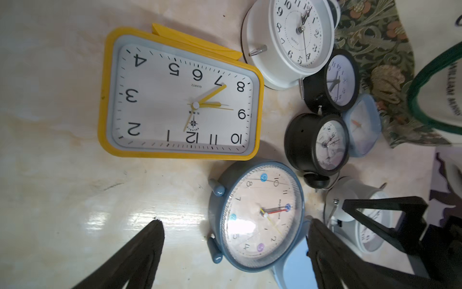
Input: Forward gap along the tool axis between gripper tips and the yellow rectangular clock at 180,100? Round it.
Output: Around 9cm.
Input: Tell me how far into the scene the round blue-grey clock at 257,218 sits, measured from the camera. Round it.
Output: Around 20cm.
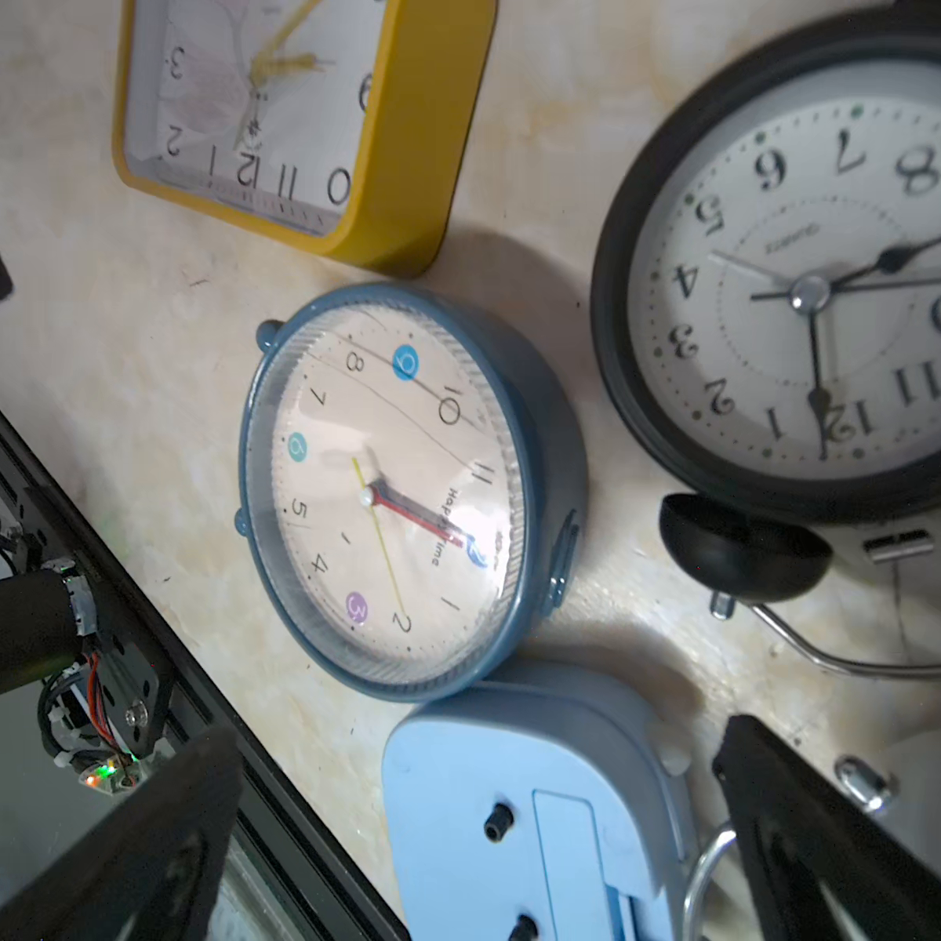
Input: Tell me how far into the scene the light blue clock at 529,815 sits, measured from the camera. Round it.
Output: Around 14cm.
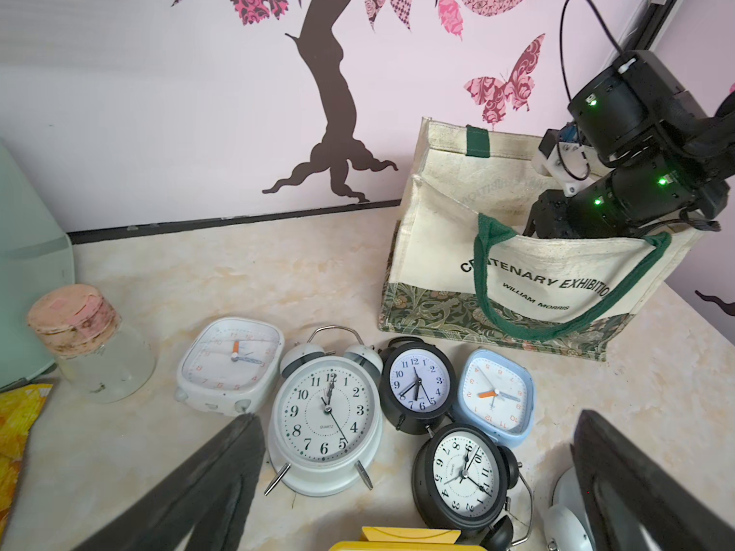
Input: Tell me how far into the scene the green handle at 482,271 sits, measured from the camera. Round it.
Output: Around 31cm.
